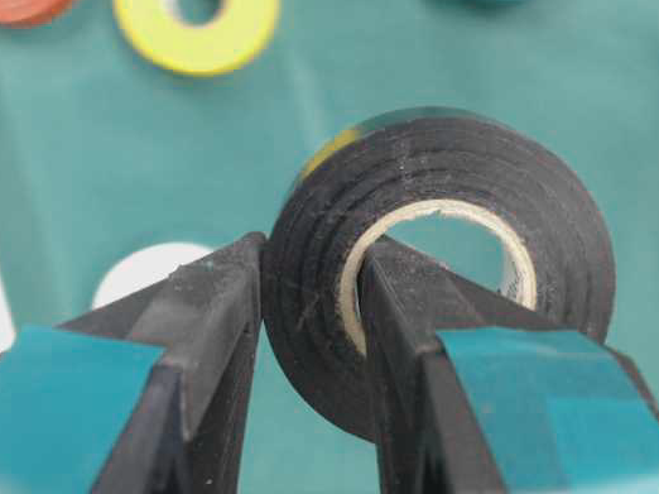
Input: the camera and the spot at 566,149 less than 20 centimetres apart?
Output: no
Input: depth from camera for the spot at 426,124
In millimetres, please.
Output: about 140 millimetres
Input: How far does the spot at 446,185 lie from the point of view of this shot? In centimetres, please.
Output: about 14.3 centimetres
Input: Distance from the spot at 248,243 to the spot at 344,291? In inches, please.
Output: about 0.9 inches
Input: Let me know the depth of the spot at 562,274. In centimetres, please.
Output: about 14.7 centimetres
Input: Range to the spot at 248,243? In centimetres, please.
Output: about 15.6 centimetres
